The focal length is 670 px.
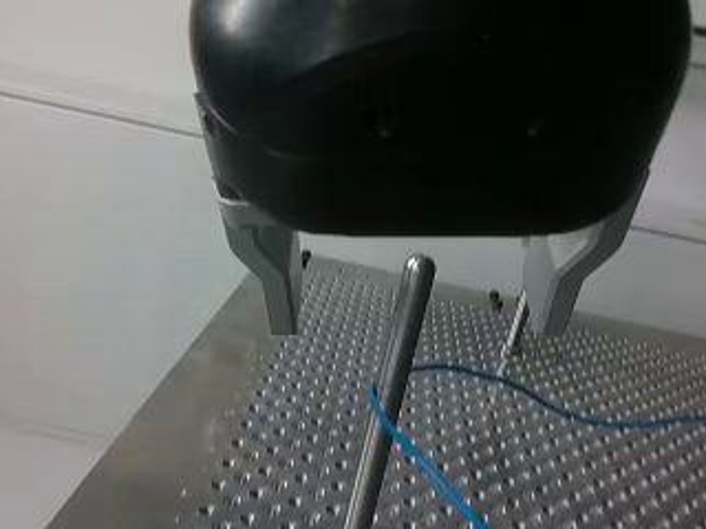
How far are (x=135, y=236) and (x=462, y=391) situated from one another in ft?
2.975

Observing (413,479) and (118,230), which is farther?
(118,230)

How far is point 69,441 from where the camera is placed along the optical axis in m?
1.426

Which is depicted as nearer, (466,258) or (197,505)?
(197,505)

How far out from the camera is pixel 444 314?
2.112 ft

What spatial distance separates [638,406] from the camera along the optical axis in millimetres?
532

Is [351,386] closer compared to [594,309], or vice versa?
[351,386]

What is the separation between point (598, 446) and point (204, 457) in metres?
0.270

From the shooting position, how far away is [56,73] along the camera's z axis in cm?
140.4

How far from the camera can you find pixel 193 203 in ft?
3.990

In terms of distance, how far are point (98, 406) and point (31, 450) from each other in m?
0.155

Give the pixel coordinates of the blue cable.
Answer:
(665,422)

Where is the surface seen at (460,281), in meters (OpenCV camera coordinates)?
(0.194, 0.030, 1.208)

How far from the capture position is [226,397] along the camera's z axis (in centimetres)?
42.3

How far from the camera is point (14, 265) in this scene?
1297mm

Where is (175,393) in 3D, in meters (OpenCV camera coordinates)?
(-0.110, 0.080, 0.417)

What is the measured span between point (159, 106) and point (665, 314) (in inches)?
39.28

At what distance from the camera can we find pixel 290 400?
43.8 centimetres
